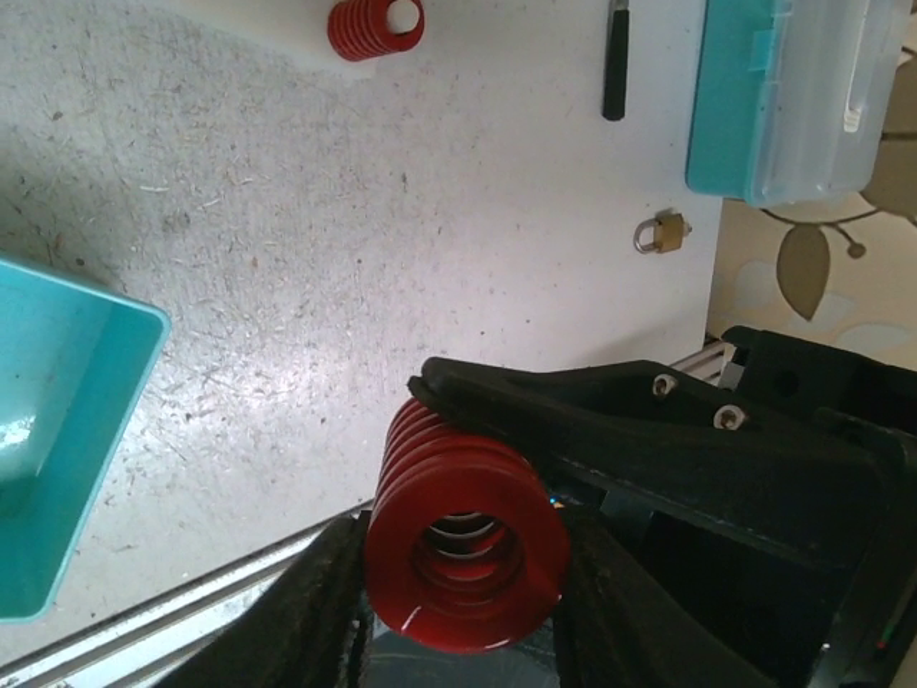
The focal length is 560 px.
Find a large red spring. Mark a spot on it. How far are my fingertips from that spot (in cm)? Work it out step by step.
Where the fingertips would meet: pixel (471, 547), depth ≈ 9.5 cm
Large red spring: pixel (466, 538), depth ≈ 9.5 cm
Ahead = object depth - fingertip depth = 9.5 - 9.5 = 0.0 cm
Right of the fingertips ≈ -0.1 cm
Down from the fingertips ≈ -0.2 cm
Total distance = √(ahead² + right² + down²) = √(0.0² + (-0.1)² + (-0.2)²) = 0.2 cm
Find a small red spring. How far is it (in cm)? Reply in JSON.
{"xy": [361, 35], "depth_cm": 28.2}
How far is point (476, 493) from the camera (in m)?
0.08
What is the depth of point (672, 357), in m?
0.66
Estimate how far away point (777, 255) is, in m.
0.66
